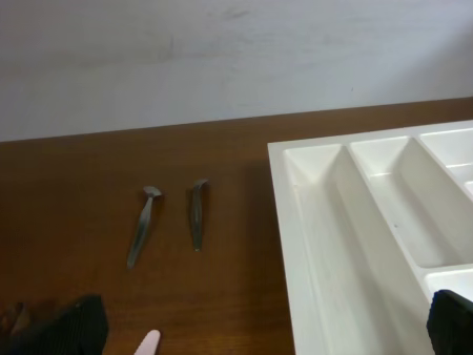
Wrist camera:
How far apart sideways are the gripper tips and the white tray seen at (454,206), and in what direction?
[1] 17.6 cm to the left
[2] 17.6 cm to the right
2
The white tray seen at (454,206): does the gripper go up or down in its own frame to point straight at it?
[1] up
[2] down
2
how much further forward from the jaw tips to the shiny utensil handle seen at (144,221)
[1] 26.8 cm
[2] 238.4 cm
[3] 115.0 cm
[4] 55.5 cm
1
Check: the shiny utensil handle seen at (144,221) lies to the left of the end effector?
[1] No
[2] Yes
2
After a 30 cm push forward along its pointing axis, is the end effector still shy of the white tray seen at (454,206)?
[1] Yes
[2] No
2
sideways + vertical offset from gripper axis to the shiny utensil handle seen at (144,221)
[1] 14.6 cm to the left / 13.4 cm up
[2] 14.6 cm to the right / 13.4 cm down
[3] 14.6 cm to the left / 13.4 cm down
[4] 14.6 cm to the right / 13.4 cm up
3
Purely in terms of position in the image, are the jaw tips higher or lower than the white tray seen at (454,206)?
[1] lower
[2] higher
1
